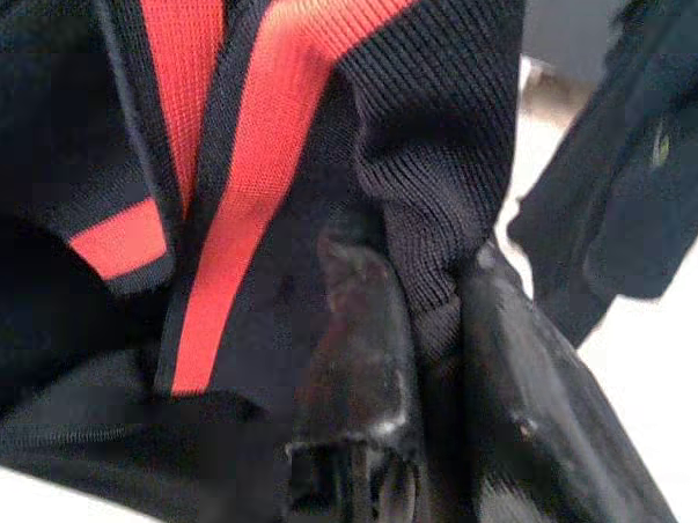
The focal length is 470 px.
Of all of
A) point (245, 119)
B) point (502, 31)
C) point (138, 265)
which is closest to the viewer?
point (502, 31)

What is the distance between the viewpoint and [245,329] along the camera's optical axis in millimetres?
135

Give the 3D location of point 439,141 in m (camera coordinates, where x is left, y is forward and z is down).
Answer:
(-0.014, 0.070, -0.018)

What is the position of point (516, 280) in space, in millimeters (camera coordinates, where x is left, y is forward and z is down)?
(-25, 70, 3)

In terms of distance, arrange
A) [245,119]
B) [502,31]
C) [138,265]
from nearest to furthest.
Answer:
[502,31]
[245,119]
[138,265]

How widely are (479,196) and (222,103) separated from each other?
50 millimetres

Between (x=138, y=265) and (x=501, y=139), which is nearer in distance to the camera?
(x=501, y=139)

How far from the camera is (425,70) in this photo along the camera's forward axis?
0.209 feet

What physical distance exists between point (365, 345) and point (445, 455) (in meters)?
0.019

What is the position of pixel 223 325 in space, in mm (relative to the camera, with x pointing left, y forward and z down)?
(36, 134, 18)

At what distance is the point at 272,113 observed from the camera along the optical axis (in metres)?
0.087

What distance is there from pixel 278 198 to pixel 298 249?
0.014 metres

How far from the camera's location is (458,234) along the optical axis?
71 millimetres

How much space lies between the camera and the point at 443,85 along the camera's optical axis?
2.54 inches

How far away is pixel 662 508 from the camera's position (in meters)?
0.056

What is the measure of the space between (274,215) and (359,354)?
0.055 m

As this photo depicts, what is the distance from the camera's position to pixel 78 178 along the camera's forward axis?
106 millimetres

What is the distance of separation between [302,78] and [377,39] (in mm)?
20

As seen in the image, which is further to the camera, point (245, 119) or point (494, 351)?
point (245, 119)

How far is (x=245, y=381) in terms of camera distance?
0.149 metres

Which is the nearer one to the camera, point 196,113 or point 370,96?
point 370,96

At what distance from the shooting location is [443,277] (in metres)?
0.072

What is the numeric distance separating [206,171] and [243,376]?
0.247ft
